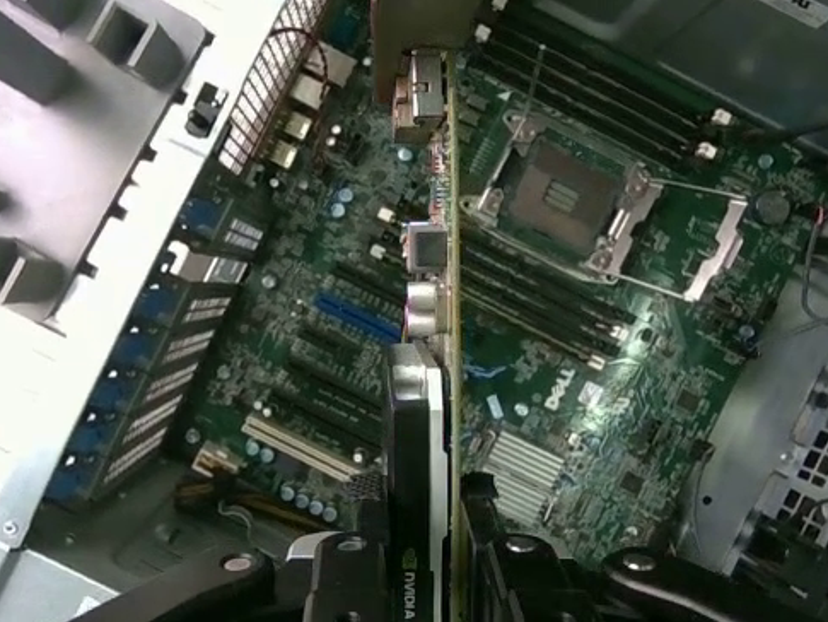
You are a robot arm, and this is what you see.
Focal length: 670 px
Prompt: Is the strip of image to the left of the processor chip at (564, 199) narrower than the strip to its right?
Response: no

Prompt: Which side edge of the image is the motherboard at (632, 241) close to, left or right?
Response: right

